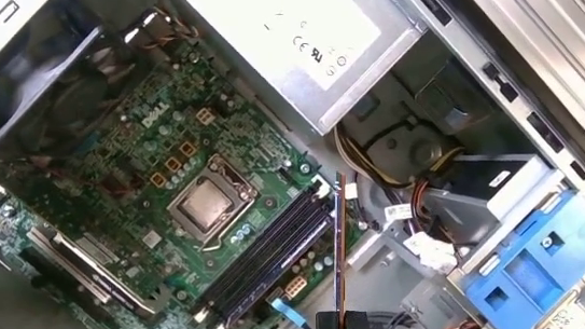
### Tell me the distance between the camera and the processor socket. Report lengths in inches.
14.5 inches.

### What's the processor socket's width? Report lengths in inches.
2.6 inches.

